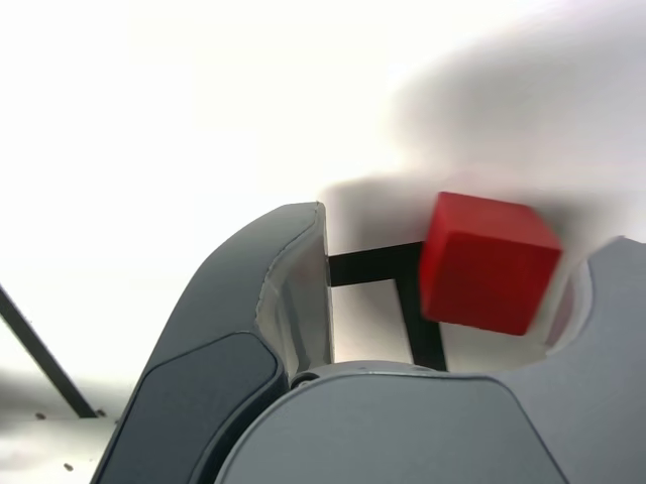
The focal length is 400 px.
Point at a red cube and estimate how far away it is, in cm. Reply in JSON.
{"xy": [490, 256], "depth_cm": 14.0}
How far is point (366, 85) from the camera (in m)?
0.157
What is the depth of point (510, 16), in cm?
13.8
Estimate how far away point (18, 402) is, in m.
0.318
